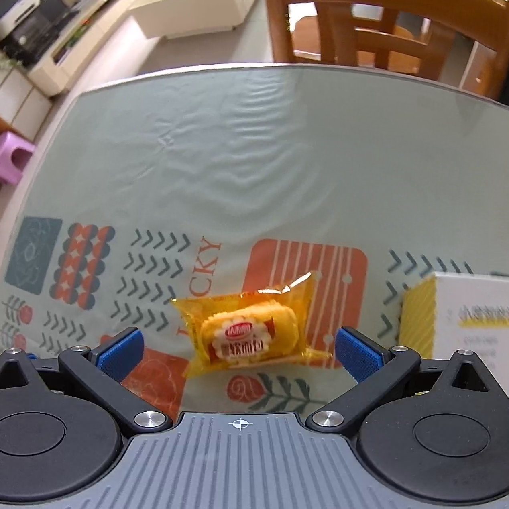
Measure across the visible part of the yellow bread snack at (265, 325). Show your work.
Physical size ≈ 8.8 cm
Edges: (192, 340), (306, 318)
Size in pixels = √((306 - 192)² + (340 - 318)²) = 116 px
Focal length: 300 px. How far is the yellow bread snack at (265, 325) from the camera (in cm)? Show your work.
Depth = focal length × physical size / size in pixels = 300 × 8.8 / 116 = 22.8 cm
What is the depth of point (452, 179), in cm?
23.8
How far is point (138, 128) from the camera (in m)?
0.34
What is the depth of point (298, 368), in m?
0.23
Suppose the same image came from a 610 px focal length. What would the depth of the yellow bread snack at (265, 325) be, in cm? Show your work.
Depth = focal length × physical size / size in pixels = 610 × 8.8 / 116 = 46.3 cm
